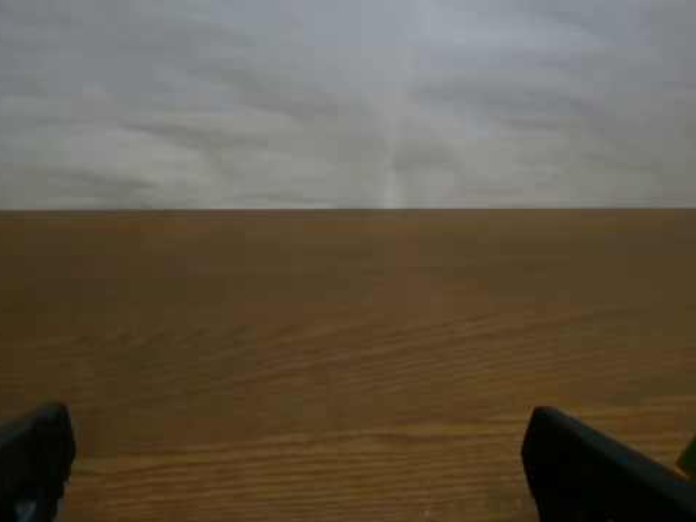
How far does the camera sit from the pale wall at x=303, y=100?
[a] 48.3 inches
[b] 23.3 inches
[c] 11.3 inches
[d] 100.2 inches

b

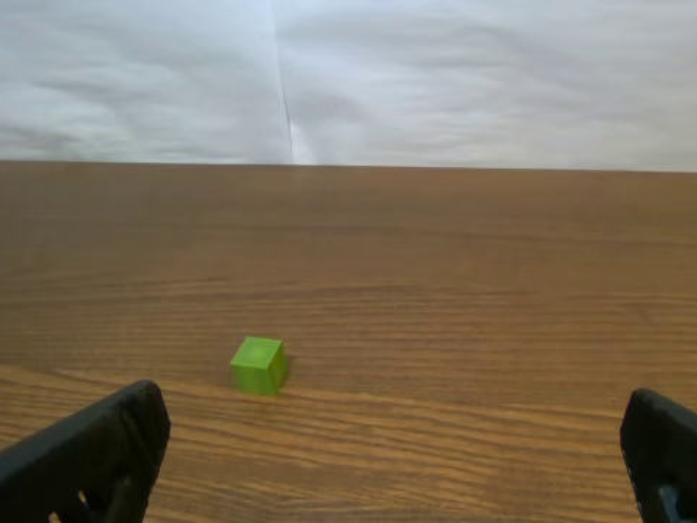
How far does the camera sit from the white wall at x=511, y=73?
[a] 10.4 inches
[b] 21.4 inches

b

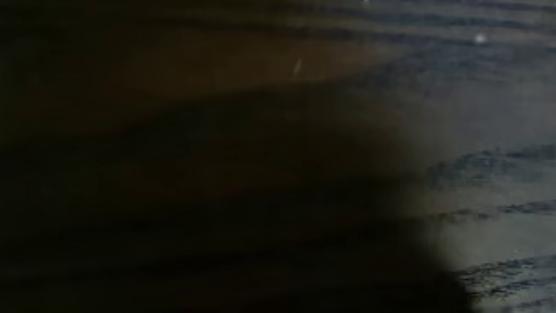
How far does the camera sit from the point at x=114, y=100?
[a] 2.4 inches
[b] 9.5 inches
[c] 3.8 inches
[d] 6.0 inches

c

